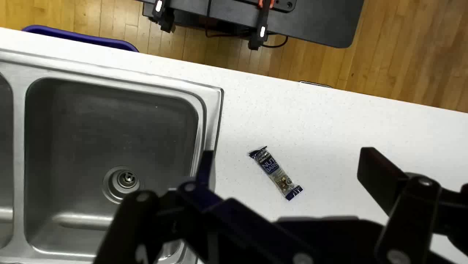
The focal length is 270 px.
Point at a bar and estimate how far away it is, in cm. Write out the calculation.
Position in the image: (276, 173)
Edge pixels: (256, 149), (296, 195)
Size in pixels = √((296 - 256)² + (195 - 149)²) = 61 px
Physical size ≈ 15.8 cm
Distance = focal length · physical size / size in pixels = 270 · 15.8 / 61 = 69.9 cm
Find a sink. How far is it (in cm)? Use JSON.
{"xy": [109, 121], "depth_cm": 70.4}
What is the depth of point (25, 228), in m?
0.622
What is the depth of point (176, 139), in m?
0.738
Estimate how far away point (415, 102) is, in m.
1.603
